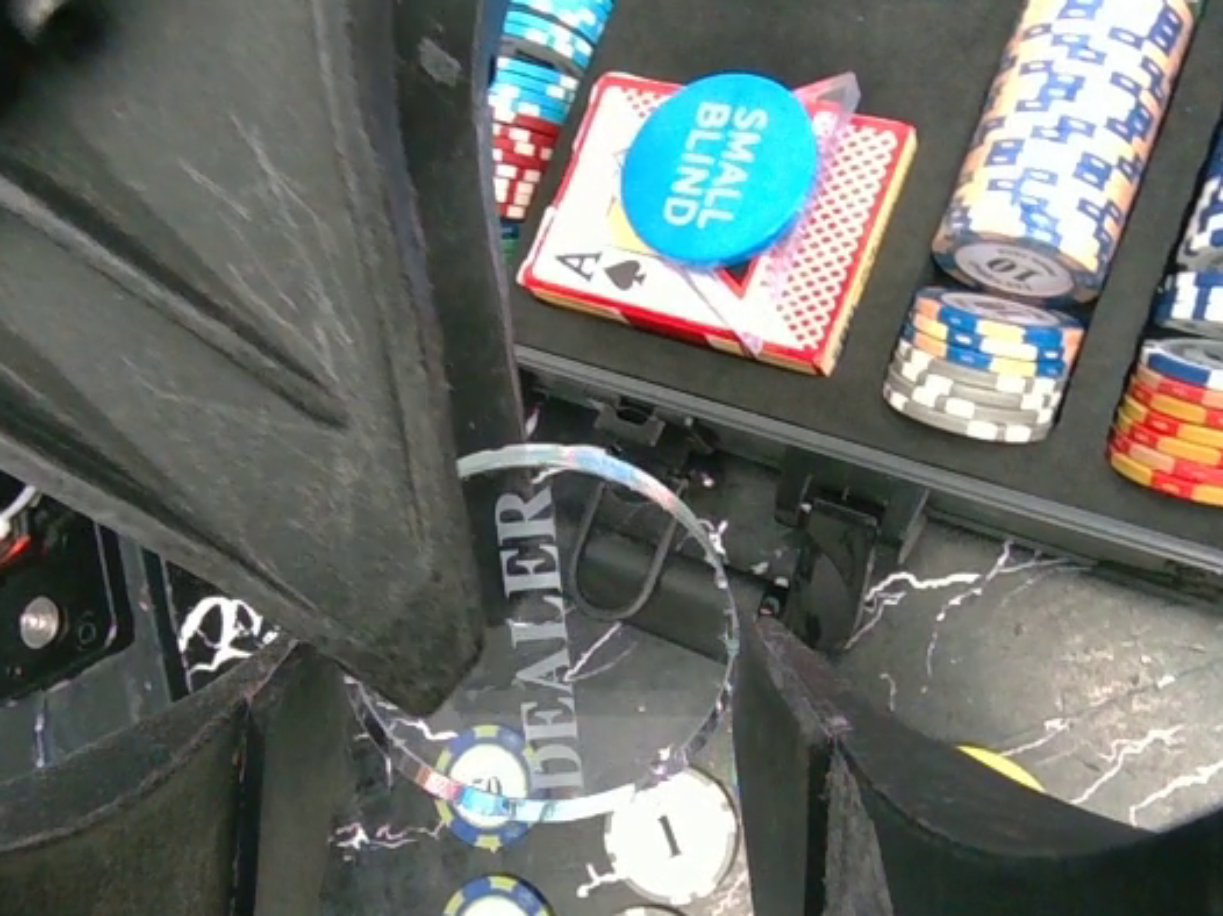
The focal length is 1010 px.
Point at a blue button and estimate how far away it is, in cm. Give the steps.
Location: (719, 170)
Edge pixels: (647, 245), (793, 98)
Span in the image = √((793 − 647)² + (245 − 98)²) = 207 px
Physical span ≈ 4.9 cm
Depth = focal length × physical span / span in the image = 1010 × 4.9 / 207 = 23.9 cm
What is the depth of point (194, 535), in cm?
9.5
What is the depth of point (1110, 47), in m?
0.225
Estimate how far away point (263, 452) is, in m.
0.093
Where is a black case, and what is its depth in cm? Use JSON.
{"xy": [698, 24], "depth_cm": 28.6}
